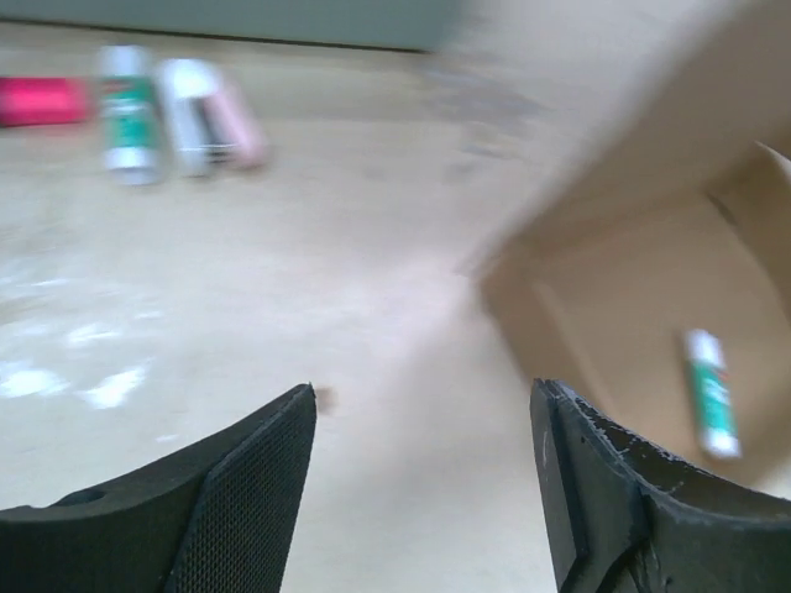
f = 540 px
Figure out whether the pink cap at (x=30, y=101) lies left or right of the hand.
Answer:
left
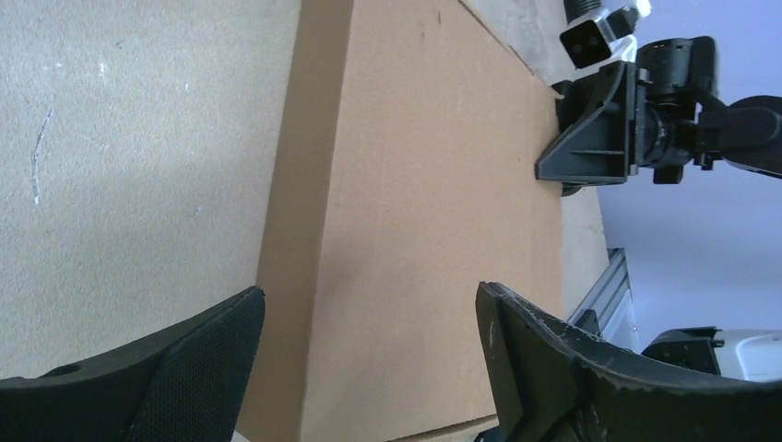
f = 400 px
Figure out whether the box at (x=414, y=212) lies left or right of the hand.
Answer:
right
